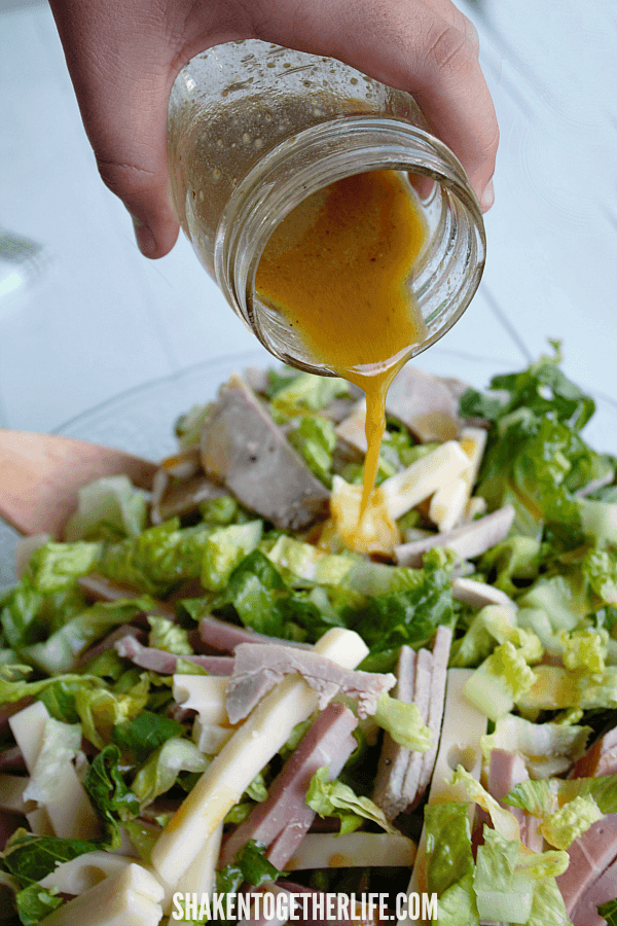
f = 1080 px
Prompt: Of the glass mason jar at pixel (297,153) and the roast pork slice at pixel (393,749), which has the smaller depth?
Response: The glass mason jar, it seems.

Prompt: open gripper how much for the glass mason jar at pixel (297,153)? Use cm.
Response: Close to 8.9 centimetres.

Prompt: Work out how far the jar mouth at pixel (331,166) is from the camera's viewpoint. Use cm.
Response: Estimated at 25.1 centimetres.

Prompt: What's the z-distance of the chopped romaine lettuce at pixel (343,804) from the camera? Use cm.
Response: Roughly 29.9 centimetres.

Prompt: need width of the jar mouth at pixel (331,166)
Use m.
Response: About 0.063 metres.

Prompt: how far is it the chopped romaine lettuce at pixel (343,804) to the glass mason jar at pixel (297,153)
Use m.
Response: Straight line: 0.173 metres.

